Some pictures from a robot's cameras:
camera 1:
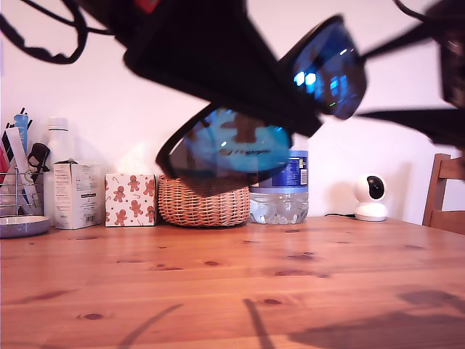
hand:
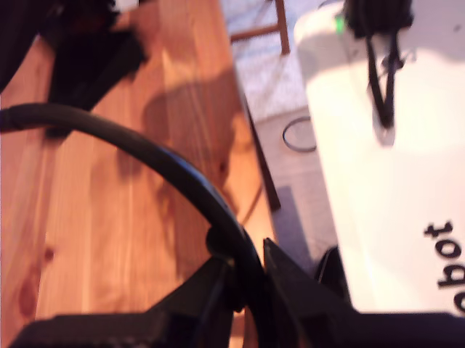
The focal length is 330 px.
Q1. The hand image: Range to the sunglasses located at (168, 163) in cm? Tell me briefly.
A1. Close to 9.4 centimeters.

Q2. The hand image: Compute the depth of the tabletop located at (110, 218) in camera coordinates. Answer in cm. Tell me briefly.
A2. Approximately 32.3 centimeters.

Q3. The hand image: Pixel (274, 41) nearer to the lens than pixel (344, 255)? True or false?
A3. false

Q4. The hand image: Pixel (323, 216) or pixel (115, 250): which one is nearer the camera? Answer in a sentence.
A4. That's pixel (115, 250).

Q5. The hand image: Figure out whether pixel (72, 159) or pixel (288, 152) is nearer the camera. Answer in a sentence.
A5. The nearer one is pixel (72, 159).

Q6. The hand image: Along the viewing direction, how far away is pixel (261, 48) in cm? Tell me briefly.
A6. Around 144.2 centimeters.

